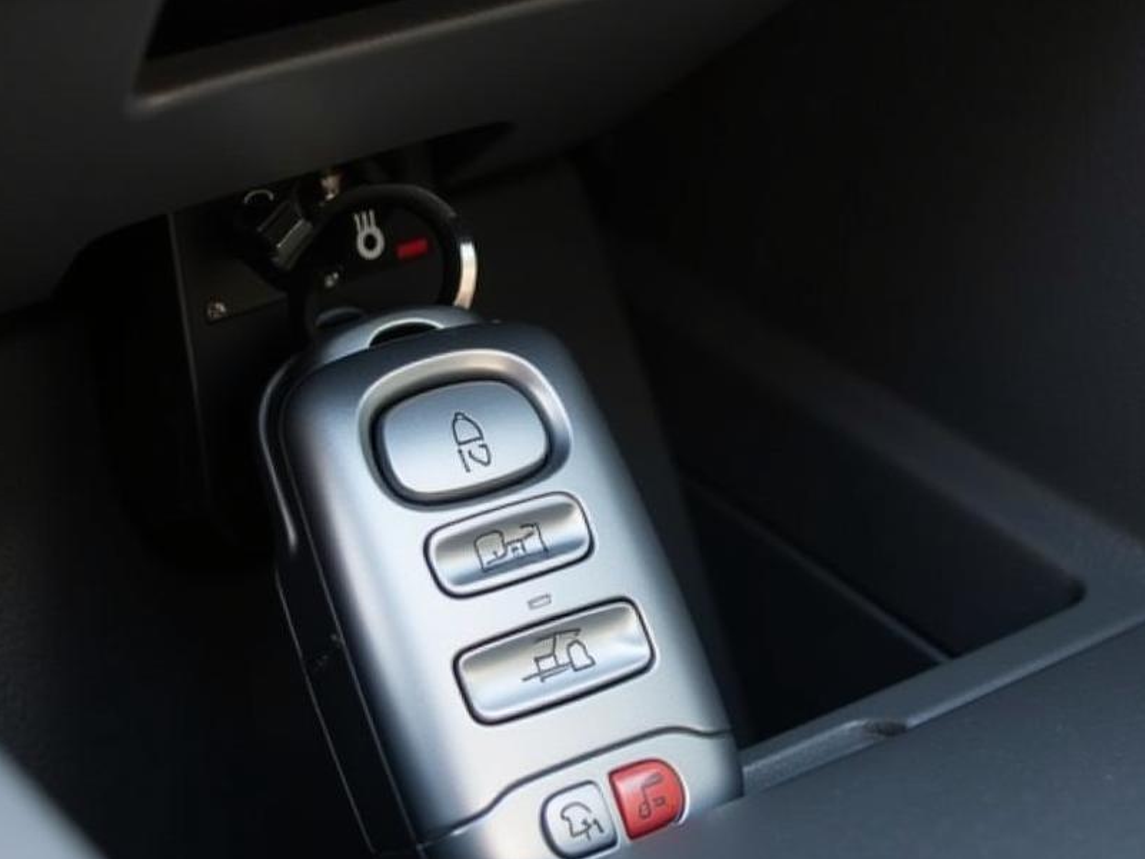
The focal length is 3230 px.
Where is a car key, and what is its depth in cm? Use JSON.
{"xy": [483, 605], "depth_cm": 38.1}
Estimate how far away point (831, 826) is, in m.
0.352
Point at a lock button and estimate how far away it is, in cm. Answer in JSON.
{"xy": [461, 440], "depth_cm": 38.9}
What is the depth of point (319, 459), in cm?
38.1
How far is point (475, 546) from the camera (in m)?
0.383
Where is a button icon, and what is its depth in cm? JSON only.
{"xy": [553, 662], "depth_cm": 38.0}
